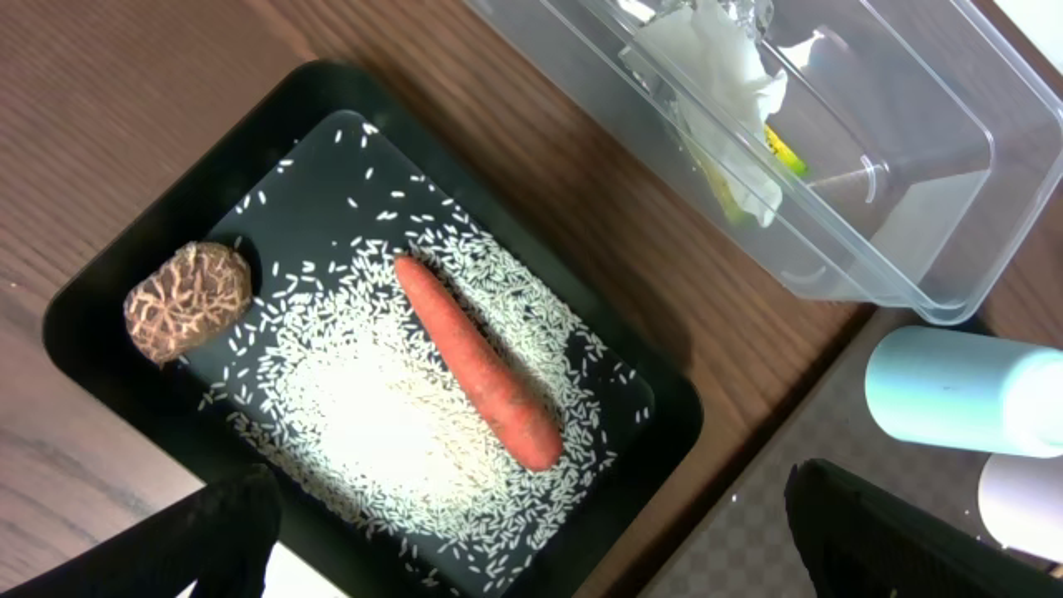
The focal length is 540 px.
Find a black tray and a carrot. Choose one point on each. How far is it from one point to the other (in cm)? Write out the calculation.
Black tray: at (153, 397), depth ≈ 26.6 cm
Carrot: at (510, 409), depth ≈ 27.7 cm
Gap across the image ≈ 17.7 cm
Depth gap = 27.7 − 26.6 = 1.1 cm
Total distance = √(gap across the image² + depth gap²) = √(17.7² + 1.1²) = 17.7 cm
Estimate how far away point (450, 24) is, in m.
0.30
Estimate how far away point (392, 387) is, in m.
0.29
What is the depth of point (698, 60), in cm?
29.5
